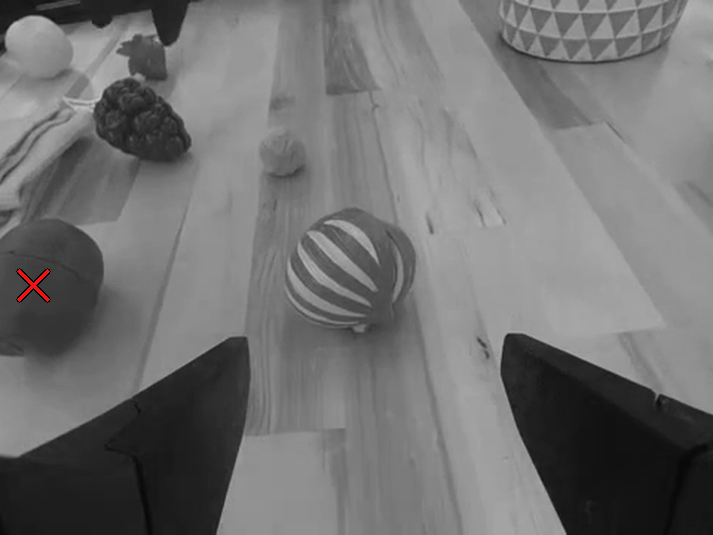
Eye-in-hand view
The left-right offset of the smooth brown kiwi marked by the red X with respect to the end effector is 5.4 inches left.
